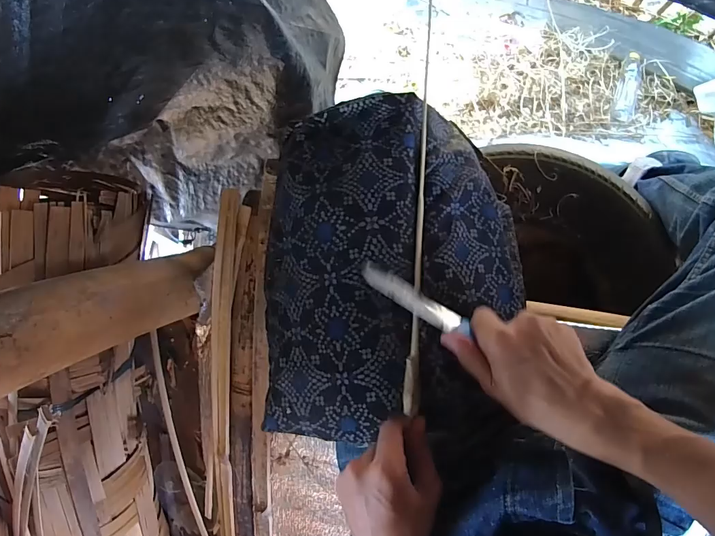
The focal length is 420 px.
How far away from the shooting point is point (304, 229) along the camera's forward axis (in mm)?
370

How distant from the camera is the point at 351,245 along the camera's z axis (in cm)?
35.1

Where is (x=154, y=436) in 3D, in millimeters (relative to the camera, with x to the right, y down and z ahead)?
(-368, 285, 632)

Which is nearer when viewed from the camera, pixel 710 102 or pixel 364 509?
pixel 364 509

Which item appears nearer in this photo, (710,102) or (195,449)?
(195,449)

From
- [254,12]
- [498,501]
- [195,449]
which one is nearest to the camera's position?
[498,501]

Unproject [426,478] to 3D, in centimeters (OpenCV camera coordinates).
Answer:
(4.9, 15.6, 27.9)

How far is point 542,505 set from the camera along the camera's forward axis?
229 millimetres

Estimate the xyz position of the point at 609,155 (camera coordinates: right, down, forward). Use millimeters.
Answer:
(562, -271, 803)

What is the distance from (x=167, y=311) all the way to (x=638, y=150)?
101.0 centimetres

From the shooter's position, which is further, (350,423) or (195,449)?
(195,449)

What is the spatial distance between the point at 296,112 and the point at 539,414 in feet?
1.624

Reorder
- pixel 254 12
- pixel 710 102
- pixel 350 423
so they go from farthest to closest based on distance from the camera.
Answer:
1. pixel 710 102
2. pixel 254 12
3. pixel 350 423

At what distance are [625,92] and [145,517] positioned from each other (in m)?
1.294

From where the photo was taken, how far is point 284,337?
1.213ft

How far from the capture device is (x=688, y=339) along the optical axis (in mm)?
302

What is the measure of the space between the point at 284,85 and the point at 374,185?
0.260 m

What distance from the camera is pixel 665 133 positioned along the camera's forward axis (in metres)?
0.815

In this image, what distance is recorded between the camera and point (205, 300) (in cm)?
49.3

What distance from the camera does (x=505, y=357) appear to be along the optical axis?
286 millimetres

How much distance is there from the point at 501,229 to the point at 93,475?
56.6cm

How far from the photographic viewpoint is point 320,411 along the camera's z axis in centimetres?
34.2

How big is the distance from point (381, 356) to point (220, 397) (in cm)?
30.5
